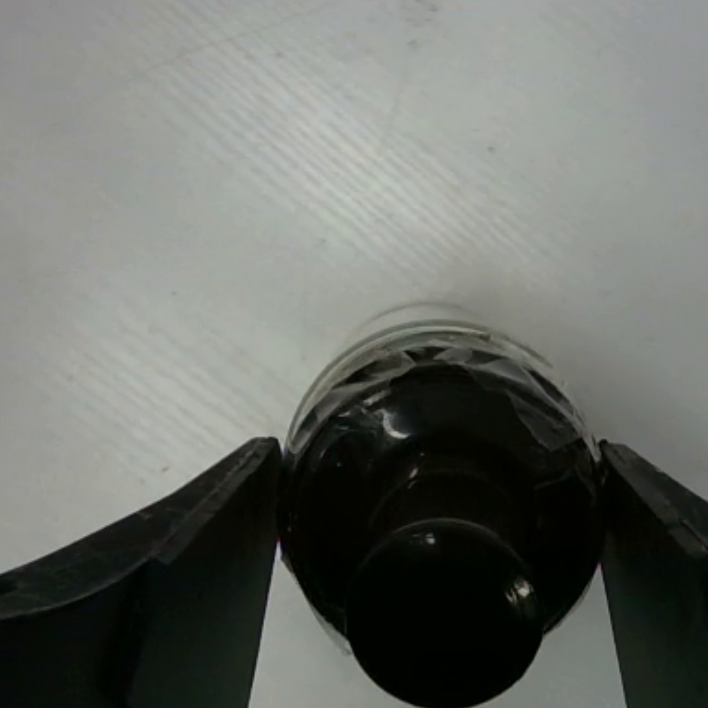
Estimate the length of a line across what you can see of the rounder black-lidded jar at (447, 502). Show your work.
Real span ≈ 5.4 cm
Edge pixels: (316, 611), (569, 402)
Span in the image = √((569 - 316)² + (611 - 402)²) = 328 px
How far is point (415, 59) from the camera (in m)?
0.218
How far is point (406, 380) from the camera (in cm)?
11.6
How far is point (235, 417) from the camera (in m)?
0.228
